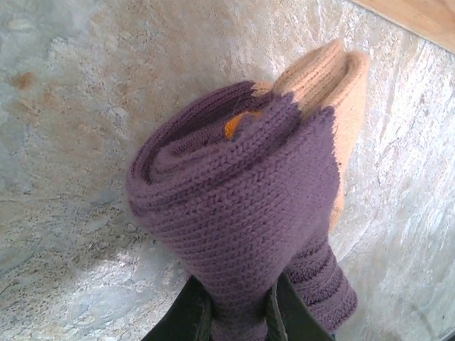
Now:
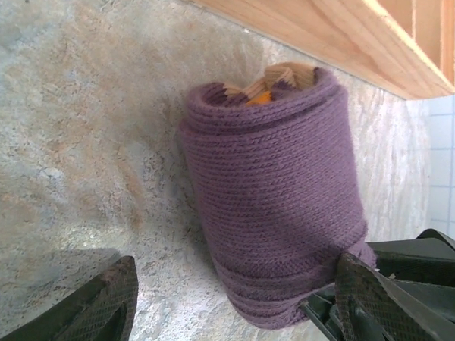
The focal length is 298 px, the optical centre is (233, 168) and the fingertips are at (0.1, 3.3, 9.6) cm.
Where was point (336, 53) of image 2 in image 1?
[429, 24]
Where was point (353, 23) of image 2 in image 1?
out of view
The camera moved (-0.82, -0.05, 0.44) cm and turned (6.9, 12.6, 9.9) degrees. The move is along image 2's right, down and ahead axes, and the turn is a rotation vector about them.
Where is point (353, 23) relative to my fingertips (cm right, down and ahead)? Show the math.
Match in image 1: out of view, so can't triangulate
Depth by eye ≈ 13.7 cm
Right of the camera ≈ 5.6 cm
Down from the camera ≈ -6.8 cm
Offset = (right, down, depth) − fingertips = (5.6, -6.8, 13.7) − (0.1, 3.3, 9.6) = (5.5, -10.1, 4.1) cm
Between the fingers? no
